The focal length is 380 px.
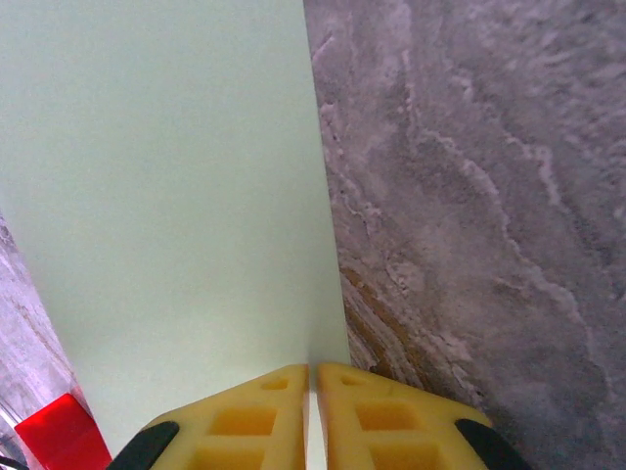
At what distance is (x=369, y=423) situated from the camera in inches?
2.81

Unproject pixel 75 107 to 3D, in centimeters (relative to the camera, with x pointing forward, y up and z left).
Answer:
(8.9, 3.0, 5.6)

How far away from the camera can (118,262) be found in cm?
10.4

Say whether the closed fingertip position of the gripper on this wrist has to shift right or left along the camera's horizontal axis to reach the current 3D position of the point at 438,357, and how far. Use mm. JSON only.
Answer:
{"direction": "right", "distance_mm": 22}

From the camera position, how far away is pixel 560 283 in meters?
0.05

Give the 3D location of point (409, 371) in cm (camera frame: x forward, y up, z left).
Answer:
(7.7, -2.7, -1.9)

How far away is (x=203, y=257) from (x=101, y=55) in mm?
49

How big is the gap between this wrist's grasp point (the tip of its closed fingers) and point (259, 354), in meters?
0.02

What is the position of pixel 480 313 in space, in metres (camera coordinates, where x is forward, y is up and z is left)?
(0.063, -0.013, -0.028)

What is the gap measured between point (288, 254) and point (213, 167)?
2.4 cm

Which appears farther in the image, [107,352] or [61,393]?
[61,393]

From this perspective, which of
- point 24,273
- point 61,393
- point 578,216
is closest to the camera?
point 578,216

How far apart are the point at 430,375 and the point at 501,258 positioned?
1.15 inches

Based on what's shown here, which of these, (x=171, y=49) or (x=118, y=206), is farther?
(x=118, y=206)

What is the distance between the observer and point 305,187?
0.07 metres

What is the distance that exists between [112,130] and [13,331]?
0.28m

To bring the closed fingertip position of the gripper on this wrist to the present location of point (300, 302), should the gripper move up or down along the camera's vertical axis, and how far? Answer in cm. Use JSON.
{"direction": "up", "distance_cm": 2.1}

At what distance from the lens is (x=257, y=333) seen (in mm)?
93

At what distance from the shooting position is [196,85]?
7.3 centimetres

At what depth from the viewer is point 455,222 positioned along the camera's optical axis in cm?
6.0

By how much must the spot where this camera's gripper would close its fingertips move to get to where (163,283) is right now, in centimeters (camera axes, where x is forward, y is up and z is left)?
(0.6, 2.3, 4.0)

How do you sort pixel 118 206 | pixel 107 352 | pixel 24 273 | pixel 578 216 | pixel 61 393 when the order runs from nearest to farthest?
pixel 578 216
pixel 118 206
pixel 107 352
pixel 24 273
pixel 61 393

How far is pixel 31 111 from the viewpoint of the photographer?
96mm

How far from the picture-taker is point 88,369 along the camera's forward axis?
0.13 meters

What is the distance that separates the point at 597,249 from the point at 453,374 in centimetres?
3.4

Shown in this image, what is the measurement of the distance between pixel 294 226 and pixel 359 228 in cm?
1.4

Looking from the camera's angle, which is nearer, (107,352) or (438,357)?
(438,357)
